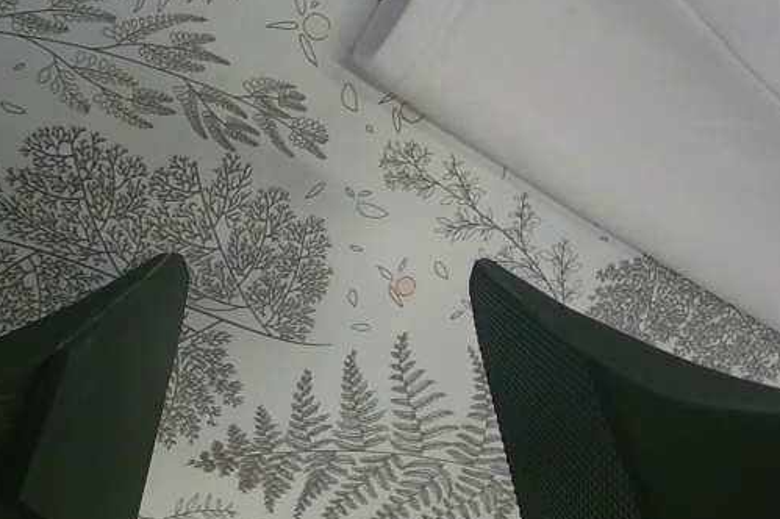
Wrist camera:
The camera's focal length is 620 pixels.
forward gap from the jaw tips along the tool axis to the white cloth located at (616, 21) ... 97 millimeters
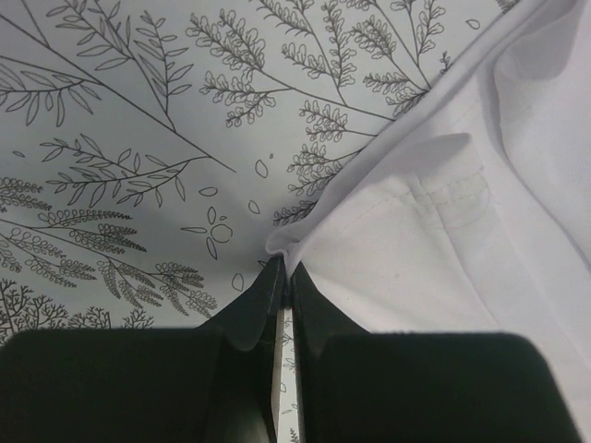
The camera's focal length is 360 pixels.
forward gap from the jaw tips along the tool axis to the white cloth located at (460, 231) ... 21 millimeters
